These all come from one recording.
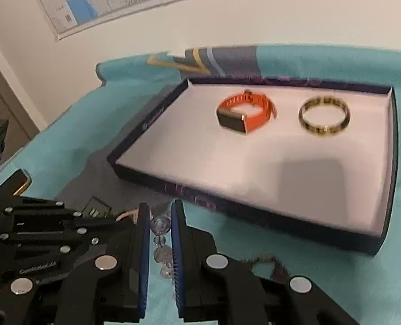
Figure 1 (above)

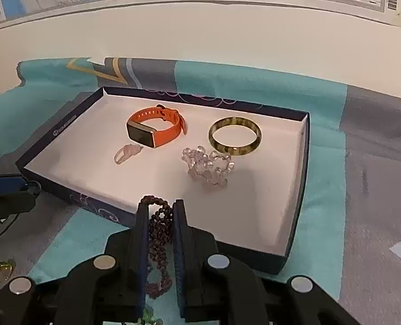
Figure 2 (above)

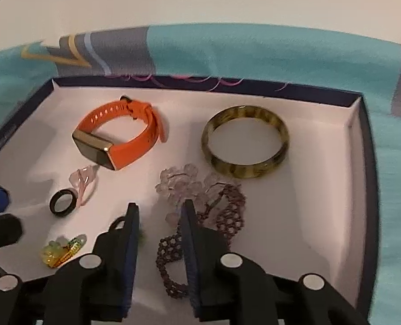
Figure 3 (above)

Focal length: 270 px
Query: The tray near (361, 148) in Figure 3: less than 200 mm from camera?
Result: yes
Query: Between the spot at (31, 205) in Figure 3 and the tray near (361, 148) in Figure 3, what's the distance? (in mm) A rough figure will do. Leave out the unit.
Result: 241
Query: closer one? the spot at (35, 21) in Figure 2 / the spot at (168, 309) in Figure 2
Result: spot at (168, 309) in Figure 2
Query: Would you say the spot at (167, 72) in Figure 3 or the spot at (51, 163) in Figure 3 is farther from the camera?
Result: spot at (167, 72) in Figure 3
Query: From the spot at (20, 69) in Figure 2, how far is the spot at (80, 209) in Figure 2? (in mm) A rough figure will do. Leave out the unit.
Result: 492
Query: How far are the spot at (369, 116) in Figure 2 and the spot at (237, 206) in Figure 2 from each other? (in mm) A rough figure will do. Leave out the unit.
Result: 235
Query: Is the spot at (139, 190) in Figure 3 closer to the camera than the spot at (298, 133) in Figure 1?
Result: yes
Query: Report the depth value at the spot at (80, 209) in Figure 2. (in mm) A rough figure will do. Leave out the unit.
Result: 254
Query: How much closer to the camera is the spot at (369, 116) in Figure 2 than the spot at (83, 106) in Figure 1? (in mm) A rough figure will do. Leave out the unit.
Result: 226
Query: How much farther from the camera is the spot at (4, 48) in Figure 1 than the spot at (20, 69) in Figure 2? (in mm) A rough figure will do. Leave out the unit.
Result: 472
